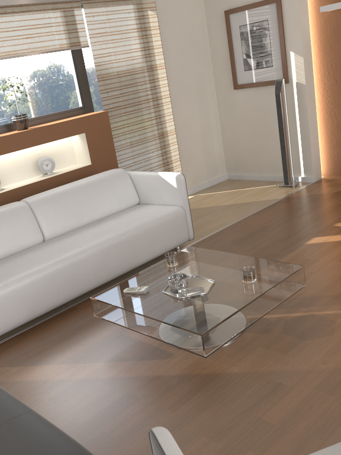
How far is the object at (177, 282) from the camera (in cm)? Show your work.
Opposite edges: (168, 280), (187, 280)
Physical size ~ 11.1 cm
Size in the image = 187 - 168 = 19 px
Focal length ~ 530 px
Distance = focal length * physical size / size in the image = 530 * 11.1 / 19 = 309.6 cm
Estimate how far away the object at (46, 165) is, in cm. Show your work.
Opposite edges: (46, 156), (46, 175)
Physical size ~ 17.8 cm
Size in the image = 175 - 156 = 19 px
Distance = focal length * physical size / size in the image = 530 * 17.8 / 19 = 496.5 cm
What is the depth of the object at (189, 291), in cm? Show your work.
Opposite edges: (177, 293), (204, 289)
Physical size ~ 15.4 cm
Size in the image = sqrt((204 - 177)**2 + (293 - 289)**2) = 27 px
Distance = focal length * physical size / size in the image = 530 * 15.4 / 27 = 302.3 cm
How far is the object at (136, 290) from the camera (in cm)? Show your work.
Opposite edges: (123, 291), (148, 289)
Physical size ~ 14.9 cm
Size in the image = sqrt((148 - 123)**2 + (291 - 289)**2) = 25 px
Distance = focal length * physical size / size in the image = 530 * 14.9 / 25 = 315.9 cm
